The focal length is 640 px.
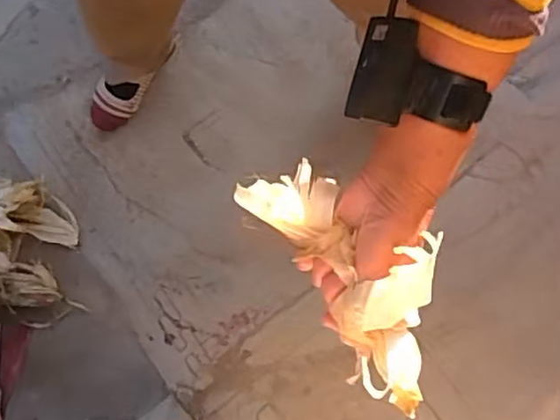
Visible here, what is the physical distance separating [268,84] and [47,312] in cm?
62.4

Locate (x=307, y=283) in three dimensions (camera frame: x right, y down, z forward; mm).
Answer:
(52, 139, 1214)

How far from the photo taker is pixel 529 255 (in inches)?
49.93

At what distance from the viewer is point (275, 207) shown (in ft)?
1.67

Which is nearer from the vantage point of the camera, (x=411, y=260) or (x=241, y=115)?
(x=411, y=260)

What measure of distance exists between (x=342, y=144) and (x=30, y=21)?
28.10 inches

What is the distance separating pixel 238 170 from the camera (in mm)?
1290

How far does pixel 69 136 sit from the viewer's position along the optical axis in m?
1.31

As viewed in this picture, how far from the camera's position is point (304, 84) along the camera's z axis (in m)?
1.31

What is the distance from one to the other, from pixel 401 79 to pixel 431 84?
0.083 feet

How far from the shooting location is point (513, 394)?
1228 mm

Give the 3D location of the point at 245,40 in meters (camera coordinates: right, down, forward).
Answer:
(-0.073, -0.356, 1.338)

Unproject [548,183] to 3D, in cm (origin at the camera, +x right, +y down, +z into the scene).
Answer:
(52.8, -5.2, 128.0)

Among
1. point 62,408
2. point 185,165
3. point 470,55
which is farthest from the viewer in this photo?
point 185,165

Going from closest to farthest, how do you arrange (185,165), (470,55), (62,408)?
(470,55) → (62,408) → (185,165)

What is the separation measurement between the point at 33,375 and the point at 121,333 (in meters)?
0.18

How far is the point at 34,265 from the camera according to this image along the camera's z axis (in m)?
1.23

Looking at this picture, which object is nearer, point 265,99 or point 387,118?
point 387,118

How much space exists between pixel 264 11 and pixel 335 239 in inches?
38.47

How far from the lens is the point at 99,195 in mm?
1282

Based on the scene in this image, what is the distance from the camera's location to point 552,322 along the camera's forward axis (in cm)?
125.2

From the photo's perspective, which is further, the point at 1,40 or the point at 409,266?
the point at 1,40

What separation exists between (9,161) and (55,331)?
1.209 feet
